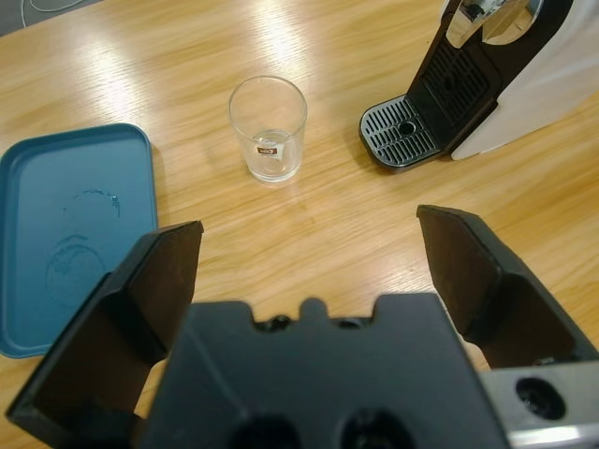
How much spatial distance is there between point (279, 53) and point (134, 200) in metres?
0.264

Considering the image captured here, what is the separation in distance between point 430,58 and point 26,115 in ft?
1.529

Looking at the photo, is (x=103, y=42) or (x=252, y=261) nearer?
(x=252, y=261)

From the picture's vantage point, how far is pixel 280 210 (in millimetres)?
314

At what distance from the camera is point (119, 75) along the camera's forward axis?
1.139 ft

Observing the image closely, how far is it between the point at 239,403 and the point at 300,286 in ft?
0.830

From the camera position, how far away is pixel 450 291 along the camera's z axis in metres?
0.096

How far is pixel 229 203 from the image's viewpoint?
0.313 m

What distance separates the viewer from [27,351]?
0.856 feet

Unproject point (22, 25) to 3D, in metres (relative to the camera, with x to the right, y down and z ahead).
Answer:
(-1.334, -1.022, 1.209)

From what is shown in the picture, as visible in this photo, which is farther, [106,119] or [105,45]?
[105,45]

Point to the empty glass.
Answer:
(269, 128)

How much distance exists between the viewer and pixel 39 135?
320mm

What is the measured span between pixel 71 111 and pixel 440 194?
17.88 inches

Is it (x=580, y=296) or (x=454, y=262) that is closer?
(x=454, y=262)

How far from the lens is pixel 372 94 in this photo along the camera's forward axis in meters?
0.361

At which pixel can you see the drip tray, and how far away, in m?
(403, 134), 0.319 m

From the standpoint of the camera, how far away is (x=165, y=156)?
32.3cm

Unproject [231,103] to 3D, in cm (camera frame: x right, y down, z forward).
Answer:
(-6.7, -12.7, 25.3)
